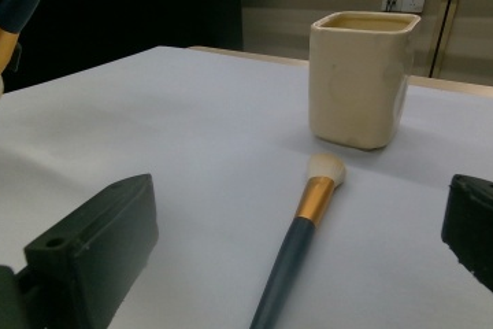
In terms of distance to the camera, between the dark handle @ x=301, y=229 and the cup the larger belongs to the cup.
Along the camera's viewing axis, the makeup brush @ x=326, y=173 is 9.2 inches out.
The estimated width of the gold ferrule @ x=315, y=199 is 0.8 inches.
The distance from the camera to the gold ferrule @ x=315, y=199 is 8.4 inches.
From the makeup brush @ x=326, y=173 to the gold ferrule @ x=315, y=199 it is 1.2 inches.
